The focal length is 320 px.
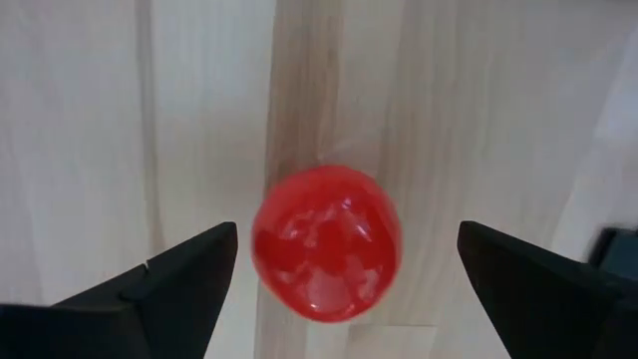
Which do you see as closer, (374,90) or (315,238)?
(315,238)

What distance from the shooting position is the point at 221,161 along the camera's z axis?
0.125 meters

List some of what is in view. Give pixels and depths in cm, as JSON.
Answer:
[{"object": "red fruit", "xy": [326, 244], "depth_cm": 9.4}]

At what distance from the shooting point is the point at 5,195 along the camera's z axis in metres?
0.121

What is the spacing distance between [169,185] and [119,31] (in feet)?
0.185

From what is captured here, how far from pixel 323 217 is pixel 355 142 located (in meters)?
0.044

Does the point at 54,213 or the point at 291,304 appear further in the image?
the point at 54,213

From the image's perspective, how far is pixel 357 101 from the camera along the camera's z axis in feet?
0.405

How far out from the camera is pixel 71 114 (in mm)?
115

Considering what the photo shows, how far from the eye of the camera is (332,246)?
3.68 inches

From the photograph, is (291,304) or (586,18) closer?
(291,304)

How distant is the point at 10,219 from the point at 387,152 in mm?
150

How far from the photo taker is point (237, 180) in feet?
0.421

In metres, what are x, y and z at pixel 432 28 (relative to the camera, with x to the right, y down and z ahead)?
(0.041, -0.057, 0.118)

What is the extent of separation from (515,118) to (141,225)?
0.519 ft

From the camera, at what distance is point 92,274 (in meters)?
0.134

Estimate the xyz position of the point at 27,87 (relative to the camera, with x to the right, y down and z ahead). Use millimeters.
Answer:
(-102, -33, 111)

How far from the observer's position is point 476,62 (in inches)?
4.83
